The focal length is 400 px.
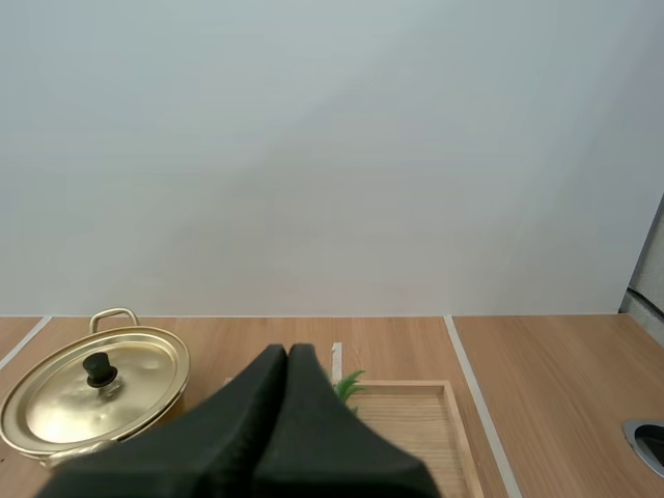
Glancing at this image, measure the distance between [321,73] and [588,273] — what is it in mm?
456

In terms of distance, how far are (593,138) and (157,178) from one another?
53.7cm

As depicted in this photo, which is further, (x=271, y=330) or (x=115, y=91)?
(x=271, y=330)

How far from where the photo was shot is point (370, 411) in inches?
17.43

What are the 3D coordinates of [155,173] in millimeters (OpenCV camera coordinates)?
(-230, -100, 507)

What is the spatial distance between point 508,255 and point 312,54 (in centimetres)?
36.4

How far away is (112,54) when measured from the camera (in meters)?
0.434

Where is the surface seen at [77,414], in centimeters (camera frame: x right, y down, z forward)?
(-23.9, 14.9, 36.7)

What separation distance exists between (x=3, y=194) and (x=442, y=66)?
0.576 metres

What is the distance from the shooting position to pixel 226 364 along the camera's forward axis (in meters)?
0.526

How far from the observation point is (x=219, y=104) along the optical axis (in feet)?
1.510

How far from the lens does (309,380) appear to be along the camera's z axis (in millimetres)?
91

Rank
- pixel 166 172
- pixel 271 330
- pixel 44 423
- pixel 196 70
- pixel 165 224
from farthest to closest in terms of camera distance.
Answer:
1. pixel 271 330
2. pixel 165 224
3. pixel 166 172
4. pixel 196 70
5. pixel 44 423

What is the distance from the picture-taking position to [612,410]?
44.5cm

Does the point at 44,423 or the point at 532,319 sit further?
the point at 532,319

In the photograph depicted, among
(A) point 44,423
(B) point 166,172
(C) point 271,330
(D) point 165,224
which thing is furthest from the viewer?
(C) point 271,330

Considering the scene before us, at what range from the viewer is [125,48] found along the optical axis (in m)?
0.430

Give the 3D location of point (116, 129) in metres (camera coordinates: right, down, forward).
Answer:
(-0.264, -0.149, 0.478)

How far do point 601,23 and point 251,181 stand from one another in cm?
41.9

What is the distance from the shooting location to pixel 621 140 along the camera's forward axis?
1.554 feet

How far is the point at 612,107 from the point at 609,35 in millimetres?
77

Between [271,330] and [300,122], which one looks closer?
[300,122]

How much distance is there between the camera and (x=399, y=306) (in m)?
0.601
